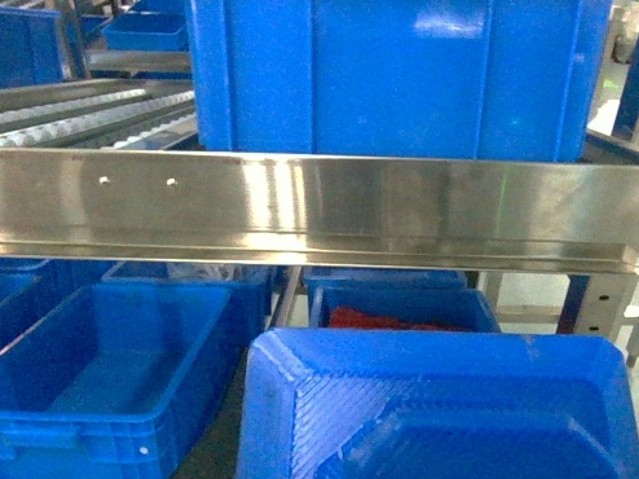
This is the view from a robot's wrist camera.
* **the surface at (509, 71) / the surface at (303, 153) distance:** 17 cm
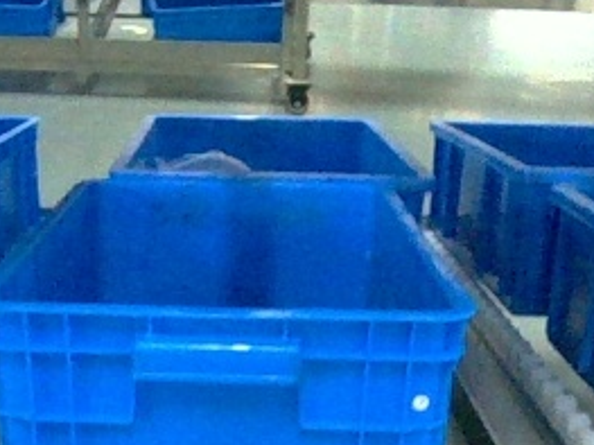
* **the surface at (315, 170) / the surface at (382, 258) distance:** 54 cm
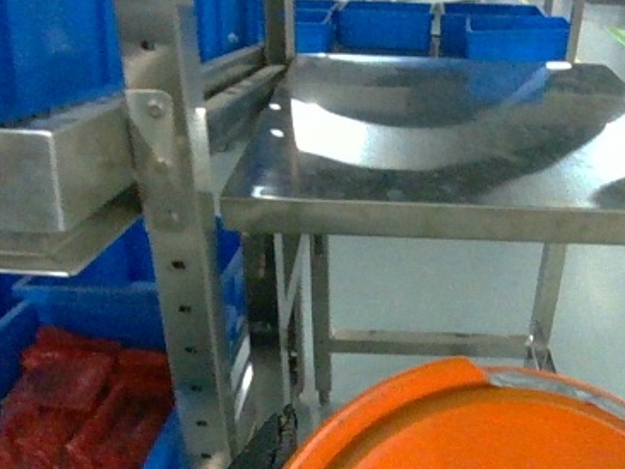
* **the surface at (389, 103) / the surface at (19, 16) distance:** 53 cm
